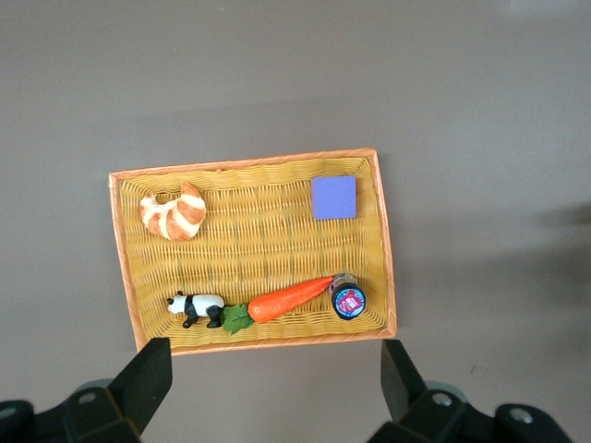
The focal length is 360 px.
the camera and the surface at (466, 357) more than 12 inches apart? Yes.
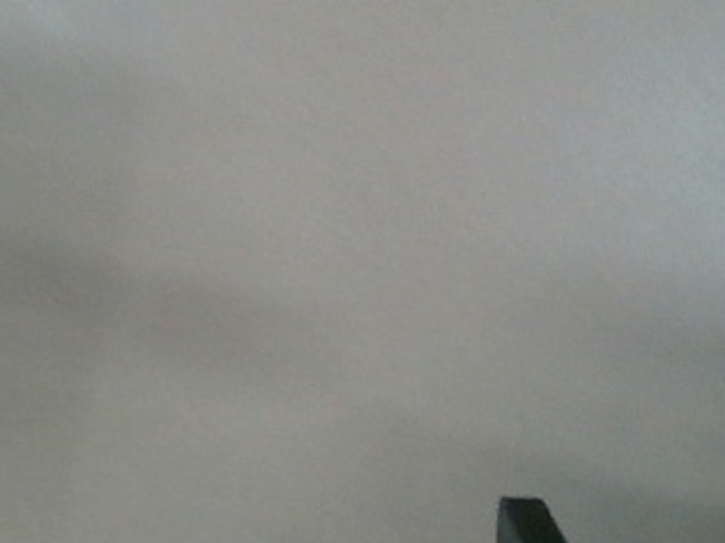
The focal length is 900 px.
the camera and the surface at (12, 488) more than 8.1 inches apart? Yes.
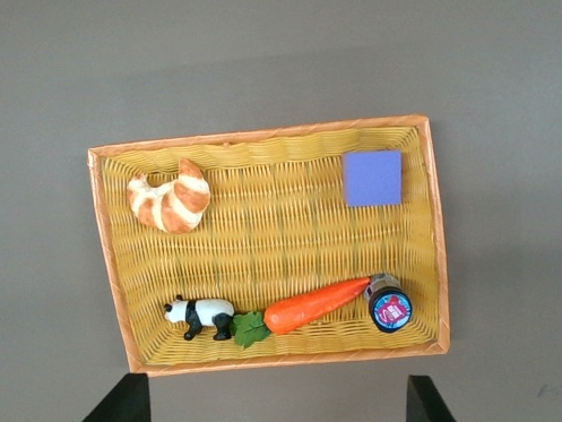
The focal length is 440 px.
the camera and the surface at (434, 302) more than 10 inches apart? Yes.
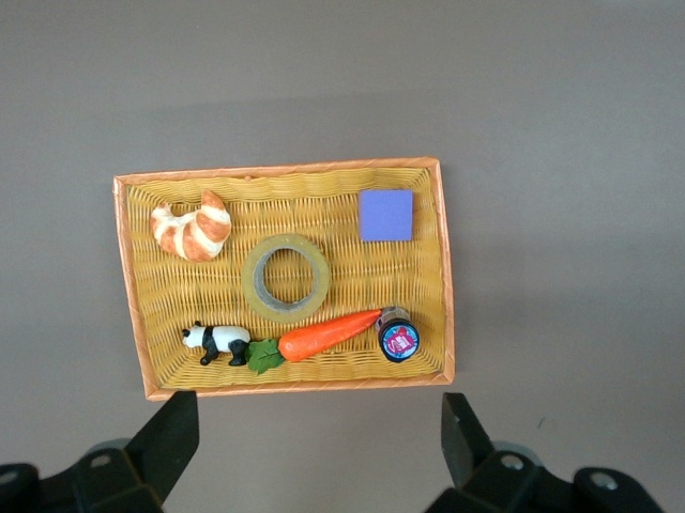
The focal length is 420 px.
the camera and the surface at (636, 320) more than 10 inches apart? Yes.
